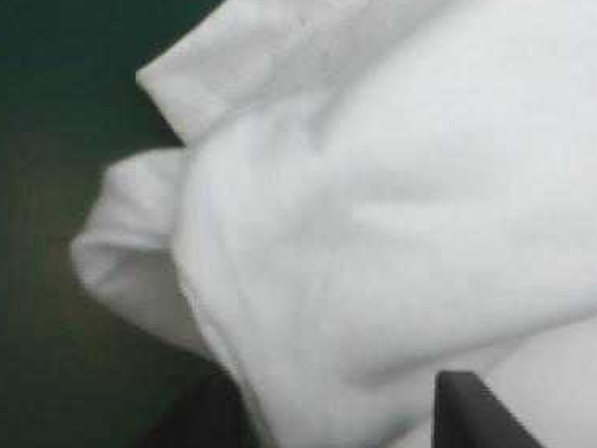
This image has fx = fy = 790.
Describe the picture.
A blurry close-up shows crumpled white fabric on a dark green surface, with dark gripper tips at the bottom edge.
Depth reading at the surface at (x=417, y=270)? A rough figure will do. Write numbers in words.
fifteen centimetres
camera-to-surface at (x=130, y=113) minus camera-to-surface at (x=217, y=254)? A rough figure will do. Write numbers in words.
three centimetres
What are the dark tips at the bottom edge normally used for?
Gripping things
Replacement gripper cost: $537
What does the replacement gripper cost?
$537
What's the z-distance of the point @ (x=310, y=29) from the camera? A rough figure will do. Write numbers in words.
sixteen centimetres
